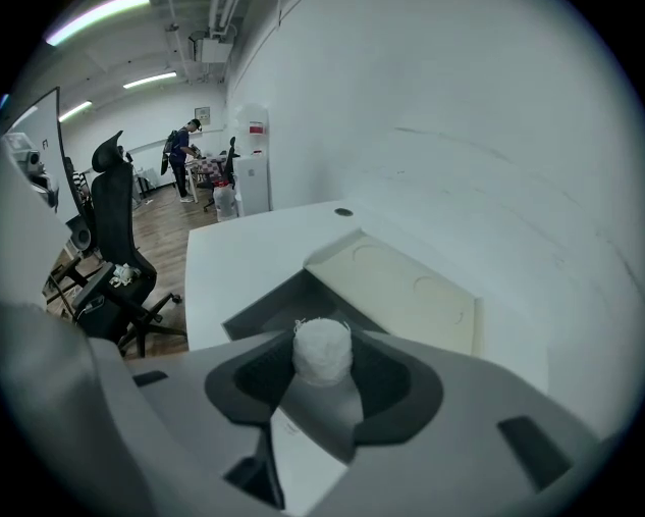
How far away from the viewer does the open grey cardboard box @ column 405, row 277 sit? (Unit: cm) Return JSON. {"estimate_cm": 19.1}
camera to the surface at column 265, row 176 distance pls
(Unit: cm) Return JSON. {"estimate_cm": 129.4}
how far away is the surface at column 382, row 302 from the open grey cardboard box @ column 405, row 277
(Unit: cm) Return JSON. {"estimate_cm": 5.8}
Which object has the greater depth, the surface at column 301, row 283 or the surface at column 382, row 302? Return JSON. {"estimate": "surface at column 301, row 283"}
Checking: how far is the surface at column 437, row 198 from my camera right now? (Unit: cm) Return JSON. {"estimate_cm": 33.8}
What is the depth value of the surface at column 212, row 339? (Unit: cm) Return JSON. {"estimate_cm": 16.4}
